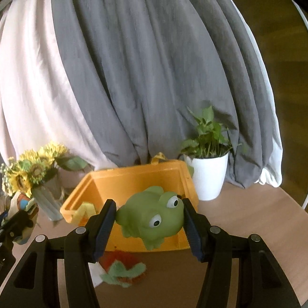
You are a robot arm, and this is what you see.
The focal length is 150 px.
Q1. Compute the norm of the vector from the white potted plant seen at 209,178 to the green rubber frog seen at 152,217. Measure in m. Number only.
A1. 0.339

Q2. Can you estimate how far point 80,145 is from point 235,142, in m? Number only.
A2. 0.565

Q3. Find the distance between the white potted plant seen at 209,178 and the camera. Measure in m. Number only.
A3. 0.384

Q4. does the camera sit more than 0.04 m from the green rubber frog seen at 152,217
A4. Yep.

Q5. Point 210,195 is how far from the camera, in m? Number only.
A5. 0.415

Q6. distance from point 72,134 to point 210,195, in m? Number only.
A6. 0.511

Q7. Which of point 234,92 or point 80,145 is the shorter distance from the camera?
A7. point 234,92

Q8. Which of the two, point 39,201 or point 235,142, is further from the camera?
A8. point 235,142

